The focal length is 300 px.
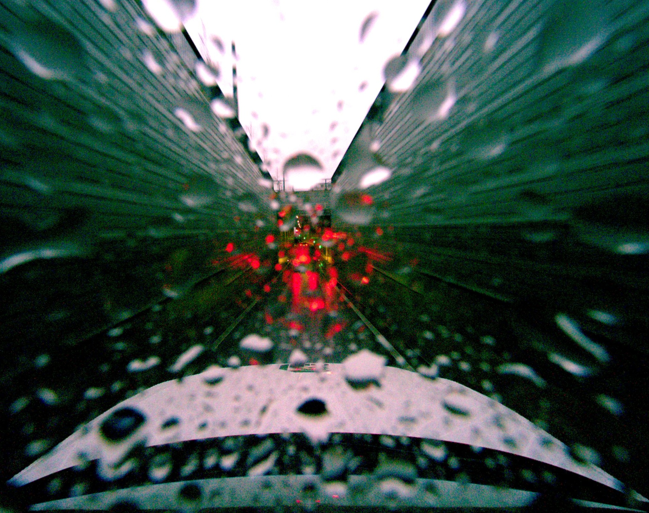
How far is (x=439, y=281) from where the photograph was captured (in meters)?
6.16

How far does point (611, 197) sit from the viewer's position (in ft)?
9.02

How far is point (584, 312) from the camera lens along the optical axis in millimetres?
3012

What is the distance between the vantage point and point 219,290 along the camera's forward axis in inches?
307

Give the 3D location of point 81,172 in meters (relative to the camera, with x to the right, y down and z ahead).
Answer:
(-2.49, -0.84, 2.86)

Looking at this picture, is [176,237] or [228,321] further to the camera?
[228,321]

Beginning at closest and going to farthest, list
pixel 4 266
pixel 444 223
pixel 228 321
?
pixel 4 266, pixel 444 223, pixel 228 321

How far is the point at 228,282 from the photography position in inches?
352

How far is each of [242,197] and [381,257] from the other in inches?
219

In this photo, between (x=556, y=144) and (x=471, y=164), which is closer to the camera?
(x=556, y=144)

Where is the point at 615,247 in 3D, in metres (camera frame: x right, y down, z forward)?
(2.39, -0.08, 2.71)

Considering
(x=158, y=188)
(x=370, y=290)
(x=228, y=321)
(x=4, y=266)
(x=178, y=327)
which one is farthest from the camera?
(x=370, y=290)

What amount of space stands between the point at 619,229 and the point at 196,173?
641cm

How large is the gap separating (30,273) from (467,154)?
5504mm

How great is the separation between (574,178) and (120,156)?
16.3ft

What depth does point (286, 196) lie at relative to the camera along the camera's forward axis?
27183mm

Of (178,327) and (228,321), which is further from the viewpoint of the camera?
(228,321)

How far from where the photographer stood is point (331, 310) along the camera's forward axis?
7.88 m

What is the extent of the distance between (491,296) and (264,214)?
580 inches

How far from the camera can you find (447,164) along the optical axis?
5396 millimetres

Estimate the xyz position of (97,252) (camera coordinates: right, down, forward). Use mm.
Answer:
(-2532, -44, 3146)

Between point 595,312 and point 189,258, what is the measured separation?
5.82 m

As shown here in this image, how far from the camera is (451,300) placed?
5.56 metres
